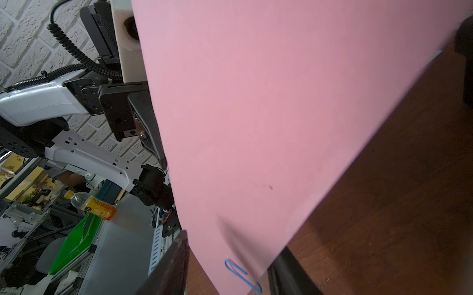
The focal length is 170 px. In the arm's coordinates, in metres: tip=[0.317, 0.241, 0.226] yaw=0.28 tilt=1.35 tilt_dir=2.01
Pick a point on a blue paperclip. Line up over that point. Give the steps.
Blue paperclip: at (243, 276)
Going straight down, the gripper lands at: (232, 240)
Offset right in the picture ≈ -0.009 m (measured parallel to the ground, though from here the point appears right of the landing spot)
Offset up in the picture ≈ -0.010 m
Picture right, in the arm's axes = (cos(yaw), sin(yaw)) = (cos(0.28), sin(0.28)) = (0.961, 0.276)
Picture up, in the arm's axes = (-sin(yaw), cos(yaw)) = (-0.276, 0.961)
Move = offset right × picture right + offset up × picture up = -0.009 × (0.961, 0.276) + (-0.010) × (-0.276, 0.961) = (-0.006, -0.012) m
Target = tip + move = (0.317, 0.241) + (-0.006, -0.012) = (0.311, 0.229) m
Length of the move = √((-0.006)² + (-0.012)²) = 0.013 m
Lined up already (within 0.02 m)? 0.013 < 0.02, so yes
